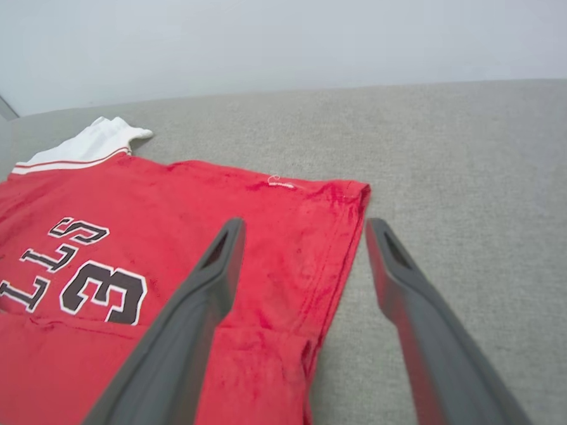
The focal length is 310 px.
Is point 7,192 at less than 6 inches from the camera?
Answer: nope
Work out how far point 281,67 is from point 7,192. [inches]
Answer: Straight line: 18.2 inches.
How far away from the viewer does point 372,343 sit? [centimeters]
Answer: About 19.1 centimeters.
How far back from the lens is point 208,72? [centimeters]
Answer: Maybe 63.0 centimeters.
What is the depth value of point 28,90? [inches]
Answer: It's about 31.5 inches away.
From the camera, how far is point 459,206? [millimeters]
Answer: Looks like 238 millimeters.
